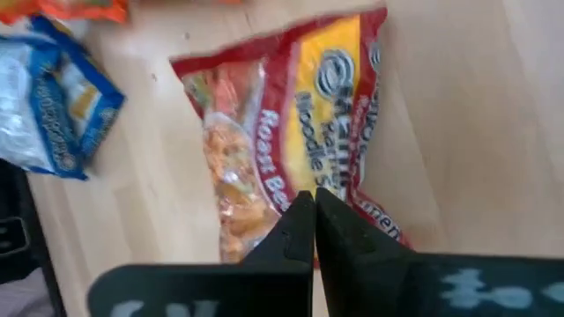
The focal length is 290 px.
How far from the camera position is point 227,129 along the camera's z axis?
0.158 metres

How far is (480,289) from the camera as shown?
3.5 cm

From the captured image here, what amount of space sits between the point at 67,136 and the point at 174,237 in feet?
0.463

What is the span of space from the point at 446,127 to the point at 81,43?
1.084 ft

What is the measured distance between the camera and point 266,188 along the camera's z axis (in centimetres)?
15.0

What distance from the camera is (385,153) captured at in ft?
0.517

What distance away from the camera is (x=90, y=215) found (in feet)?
1.040

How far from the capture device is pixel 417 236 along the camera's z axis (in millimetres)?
155

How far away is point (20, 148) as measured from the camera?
259mm

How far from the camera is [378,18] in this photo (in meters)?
0.140

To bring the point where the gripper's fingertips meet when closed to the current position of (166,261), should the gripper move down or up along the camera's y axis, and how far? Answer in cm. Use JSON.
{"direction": "down", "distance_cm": 7.4}

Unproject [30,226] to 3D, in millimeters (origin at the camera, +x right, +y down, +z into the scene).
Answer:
(-341, 91, 383)

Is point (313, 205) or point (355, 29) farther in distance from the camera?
point (355, 29)

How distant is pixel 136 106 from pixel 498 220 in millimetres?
276

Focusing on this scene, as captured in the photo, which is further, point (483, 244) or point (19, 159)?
point (19, 159)

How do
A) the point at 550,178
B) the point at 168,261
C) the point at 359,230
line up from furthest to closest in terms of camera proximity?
1. the point at 168,261
2. the point at 550,178
3. the point at 359,230

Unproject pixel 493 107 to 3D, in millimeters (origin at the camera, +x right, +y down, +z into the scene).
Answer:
(99, -24, 132)

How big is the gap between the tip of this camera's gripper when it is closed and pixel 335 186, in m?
0.030

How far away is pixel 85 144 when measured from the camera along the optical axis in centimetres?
28.0

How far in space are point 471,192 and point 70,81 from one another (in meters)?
0.319

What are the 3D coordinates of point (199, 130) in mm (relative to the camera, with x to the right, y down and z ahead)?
(-64, -23, 223)

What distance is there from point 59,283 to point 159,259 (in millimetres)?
221

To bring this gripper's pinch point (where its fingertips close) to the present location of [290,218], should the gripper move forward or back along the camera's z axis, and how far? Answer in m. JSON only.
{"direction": "back", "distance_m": 0.029}

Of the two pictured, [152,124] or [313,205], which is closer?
[313,205]

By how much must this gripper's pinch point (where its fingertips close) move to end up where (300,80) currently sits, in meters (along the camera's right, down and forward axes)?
(-0.001, -0.058, 0.032)

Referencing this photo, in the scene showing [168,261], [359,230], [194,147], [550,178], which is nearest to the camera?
[359,230]
